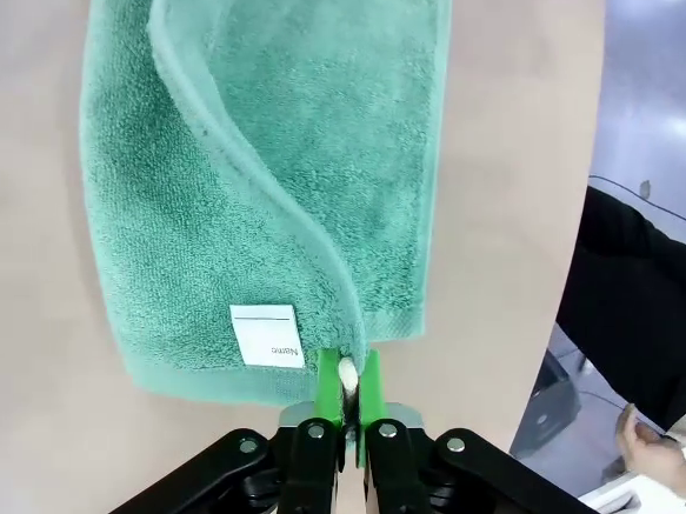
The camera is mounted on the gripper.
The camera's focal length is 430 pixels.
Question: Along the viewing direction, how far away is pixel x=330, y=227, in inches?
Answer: 8.7 in

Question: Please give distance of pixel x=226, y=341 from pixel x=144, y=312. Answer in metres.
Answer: 0.045 m

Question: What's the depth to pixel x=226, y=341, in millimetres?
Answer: 207 mm

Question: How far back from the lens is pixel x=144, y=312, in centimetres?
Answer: 19.6 cm

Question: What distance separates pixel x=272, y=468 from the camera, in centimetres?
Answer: 9.7 cm

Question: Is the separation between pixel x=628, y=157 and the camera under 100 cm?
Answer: No

